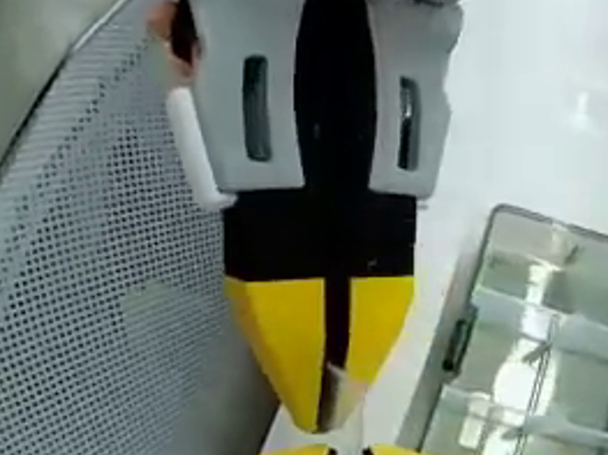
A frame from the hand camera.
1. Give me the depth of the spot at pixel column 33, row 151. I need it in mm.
Somewhere near 195mm.
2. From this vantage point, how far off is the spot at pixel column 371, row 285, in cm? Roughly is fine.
Its depth is about 13cm.
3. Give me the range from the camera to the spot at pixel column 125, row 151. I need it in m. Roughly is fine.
Around 0.23m.
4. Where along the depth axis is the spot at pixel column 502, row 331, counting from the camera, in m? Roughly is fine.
About 0.26m.
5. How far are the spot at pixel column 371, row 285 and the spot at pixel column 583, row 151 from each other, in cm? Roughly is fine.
27cm or so.
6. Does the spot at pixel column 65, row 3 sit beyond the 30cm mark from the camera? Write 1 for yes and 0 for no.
0
